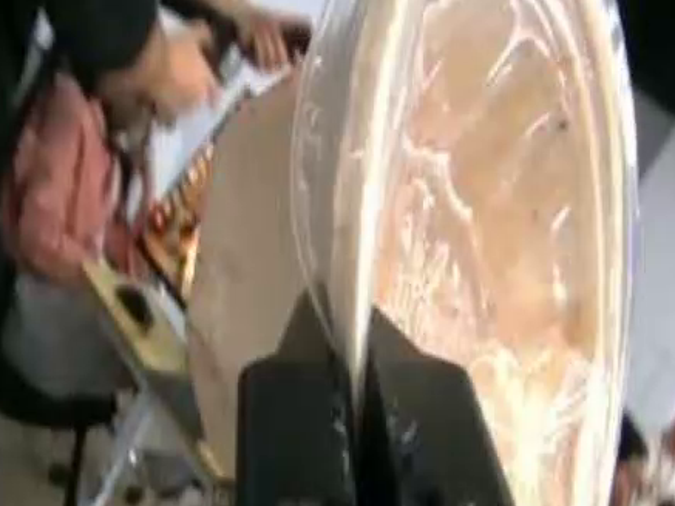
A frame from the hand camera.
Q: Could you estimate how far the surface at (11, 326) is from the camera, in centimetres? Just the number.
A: 171.6
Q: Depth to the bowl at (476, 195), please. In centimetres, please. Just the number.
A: 21.5
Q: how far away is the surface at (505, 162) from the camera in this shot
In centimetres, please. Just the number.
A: 21.6
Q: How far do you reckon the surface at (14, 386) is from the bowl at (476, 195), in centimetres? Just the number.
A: 175.3
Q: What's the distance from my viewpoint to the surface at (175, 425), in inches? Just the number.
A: 57.4
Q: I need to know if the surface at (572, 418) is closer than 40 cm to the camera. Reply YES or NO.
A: YES
